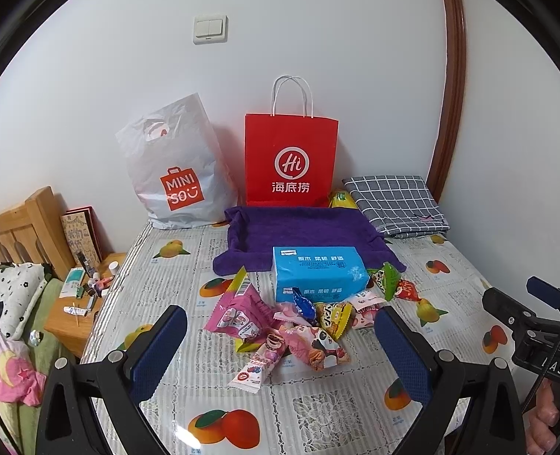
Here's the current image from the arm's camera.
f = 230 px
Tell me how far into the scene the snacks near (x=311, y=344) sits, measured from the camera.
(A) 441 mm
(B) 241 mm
(B) 241 mm
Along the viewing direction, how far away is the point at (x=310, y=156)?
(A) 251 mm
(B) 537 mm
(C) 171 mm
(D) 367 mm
(B) 537 mm
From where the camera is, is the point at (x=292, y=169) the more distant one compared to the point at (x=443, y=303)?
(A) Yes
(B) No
(A) Yes
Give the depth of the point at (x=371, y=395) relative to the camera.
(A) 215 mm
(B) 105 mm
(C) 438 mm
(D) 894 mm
(A) 215 mm
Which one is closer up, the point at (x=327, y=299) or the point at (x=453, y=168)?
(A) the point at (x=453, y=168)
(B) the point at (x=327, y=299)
(B) the point at (x=327, y=299)
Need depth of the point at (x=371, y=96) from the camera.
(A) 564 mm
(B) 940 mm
(A) 564 mm
